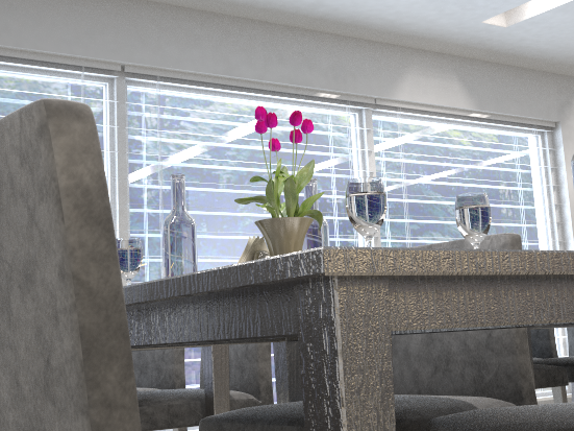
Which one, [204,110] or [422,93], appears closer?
[204,110]

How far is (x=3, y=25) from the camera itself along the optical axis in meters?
4.63

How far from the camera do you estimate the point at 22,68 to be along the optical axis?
479cm

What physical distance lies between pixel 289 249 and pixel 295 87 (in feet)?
14.5

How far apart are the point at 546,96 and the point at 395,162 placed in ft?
5.01

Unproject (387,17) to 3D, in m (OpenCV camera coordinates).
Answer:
(0.61, -1.21, 5.58)

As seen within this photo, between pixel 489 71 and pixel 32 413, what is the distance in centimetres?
623

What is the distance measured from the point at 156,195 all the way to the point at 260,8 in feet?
4.09

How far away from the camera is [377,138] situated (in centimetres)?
613

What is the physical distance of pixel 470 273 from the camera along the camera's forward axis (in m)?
0.70

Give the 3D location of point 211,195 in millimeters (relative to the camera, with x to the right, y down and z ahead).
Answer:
(-436, -117, 5360)

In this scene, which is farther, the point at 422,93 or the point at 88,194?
the point at 422,93

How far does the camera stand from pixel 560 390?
124 inches

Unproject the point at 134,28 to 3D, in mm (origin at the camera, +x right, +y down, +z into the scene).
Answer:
(-838, -1029, 5043)

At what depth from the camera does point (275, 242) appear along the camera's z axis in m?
1.32

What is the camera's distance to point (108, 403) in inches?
25.8

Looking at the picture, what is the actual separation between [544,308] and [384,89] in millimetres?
5300

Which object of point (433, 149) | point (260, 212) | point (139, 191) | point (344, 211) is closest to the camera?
point (139, 191)

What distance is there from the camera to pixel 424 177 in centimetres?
632

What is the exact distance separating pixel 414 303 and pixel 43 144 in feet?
1.00

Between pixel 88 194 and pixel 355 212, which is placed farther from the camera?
pixel 355 212

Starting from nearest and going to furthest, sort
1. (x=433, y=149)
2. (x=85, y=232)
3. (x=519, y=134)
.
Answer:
1. (x=85, y=232)
2. (x=433, y=149)
3. (x=519, y=134)

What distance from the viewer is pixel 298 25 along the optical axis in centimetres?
565
